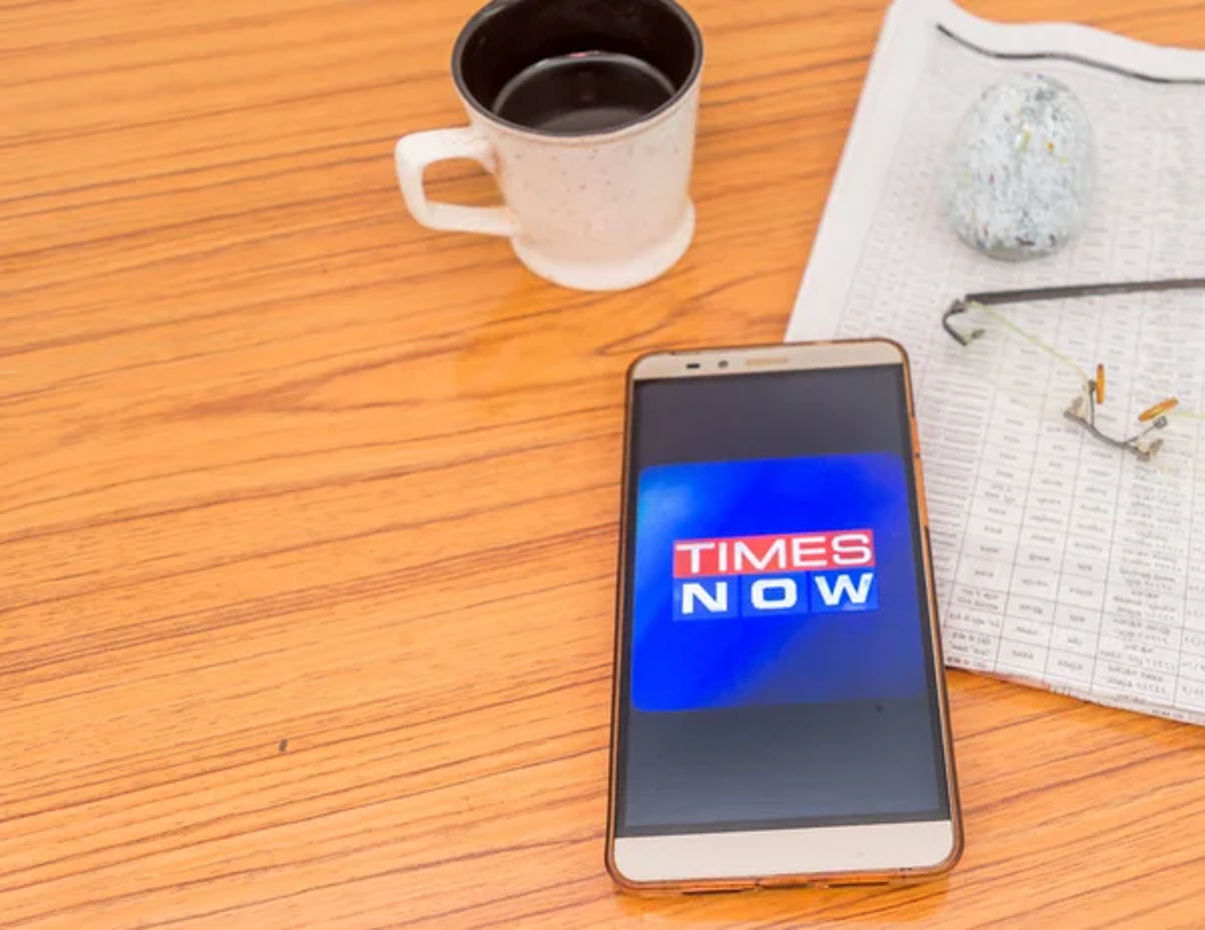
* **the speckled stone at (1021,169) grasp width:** 42 millimetres
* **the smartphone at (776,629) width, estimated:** 81 millimetres
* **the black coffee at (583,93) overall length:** 53 millimetres
